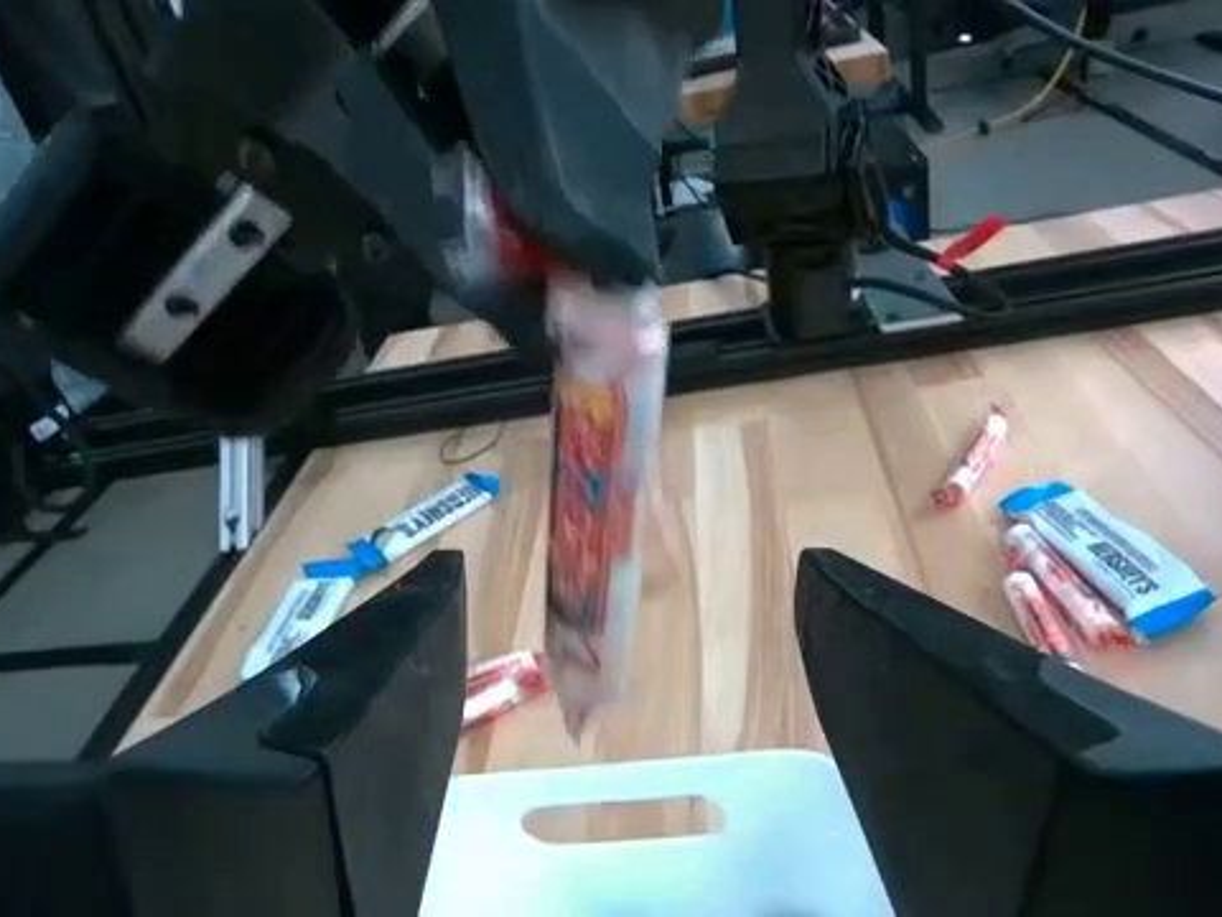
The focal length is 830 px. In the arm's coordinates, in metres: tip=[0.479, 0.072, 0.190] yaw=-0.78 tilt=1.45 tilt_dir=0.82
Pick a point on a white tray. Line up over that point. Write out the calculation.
White tray: pixel (780, 864)
Going straight down, the gripper lands at: (656, 590)
Error right in the picture ≈ 0.012 m
Error up in the picture ≈ 0.059 m (measured in the arm's xy plane; from this camera angle, the point appears below the landing spot)
Picture right, in the arm's axes = (cos(yaw), sin(yaw)) = (cos(-0.78), sin(-0.78)) = (0.711, -0.703)
Picture up, in the arm's axes = (-sin(yaw), cos(yaw)) = (0.703, 0.711)
Move = error right × picture right + error up × picture up = 0.012 × (0.711, -0.703) + 0.059 × (0.703, 0.711) = (0.050, 0.034) m
New position = tip + move = (0.479, 0.072) + (0.050, 0.034) = (0.529, 0.106) m
Length of the move = √(0.050² + 0.034²) = 0.060 m
Lined up to begin with (within 0.02 m)? 0.060 ≥ 0.02, so no
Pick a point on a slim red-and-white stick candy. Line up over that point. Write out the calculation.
Slim red-and-white stick candy: pixel (968, 472)
Going straight down, the gripper lands at: (656, 590)
Error right in the picture ≈ 0.144 m
Error up in the picture ≈ 0.262 m
Picture right, in the arm's axes = (cos(yaw), sin(yaw)) = (cos(-0.78), sin(-0.78)) = (0.711, -0.703)
Picture up, in the arm's axes = (-sin(yaw), cos(yaw)) = (0.703, 0.711)
Move = error right × picture right + error up × picture up = 0.144 × (0.711, -0.703) + 0.262 × (0.703, 0.711) = (0.287, 0.085) m
New position = tip + move = (0.479, 0.072) + (0.287, 0.085) = (0.766, 0.157) m
Length of the move = √(0.287² + 0.085²) = 0.299 m
Lined up to begin with (within 0.02 m)? 0.299 ≥ 0.02, so no
